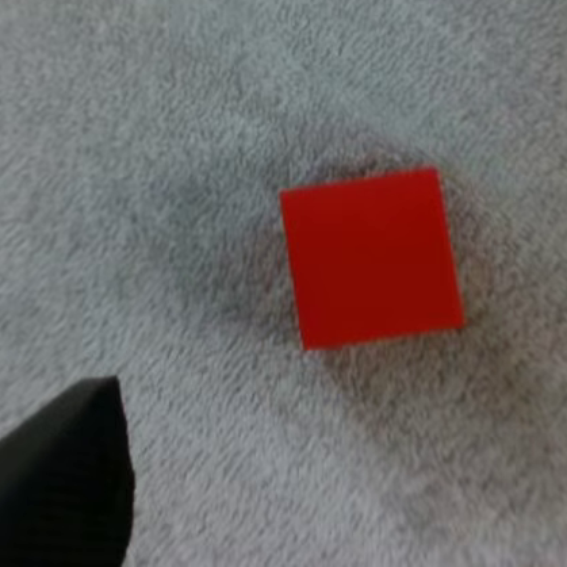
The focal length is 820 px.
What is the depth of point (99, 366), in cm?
23.6
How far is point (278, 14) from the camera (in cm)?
24.6
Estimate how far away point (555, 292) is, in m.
0.23
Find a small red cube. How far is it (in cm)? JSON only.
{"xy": [371, 256], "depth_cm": 19.9}
